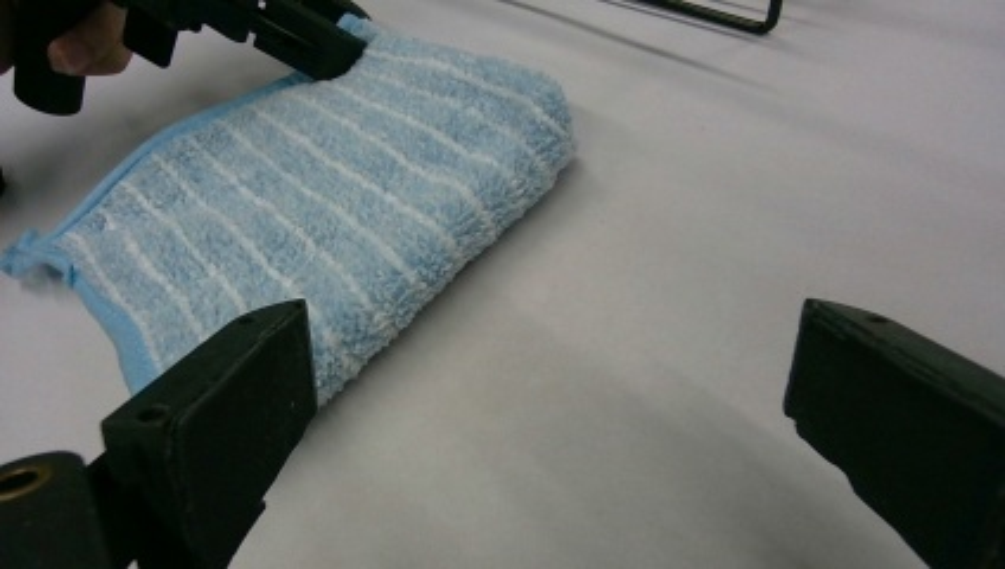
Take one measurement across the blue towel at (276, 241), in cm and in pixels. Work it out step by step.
Actual size ≈ 15.3 cm
Endpoints: (121, 359), (511, 64)
Apparent size = √((511 − 121)² + (359 − 64)²) = 489 px
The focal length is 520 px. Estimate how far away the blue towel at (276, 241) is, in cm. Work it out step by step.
Depth = focal length × actual size / apparent size = 520 × 15.3 / 489 = 16.3 cm
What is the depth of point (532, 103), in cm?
16.3
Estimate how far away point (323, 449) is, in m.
0.143
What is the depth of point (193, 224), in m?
0.180
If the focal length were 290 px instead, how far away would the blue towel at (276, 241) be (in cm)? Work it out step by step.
Depth = focal length × actual size / apparent size = 290 × 15.3 / 489 = 9.1 cm
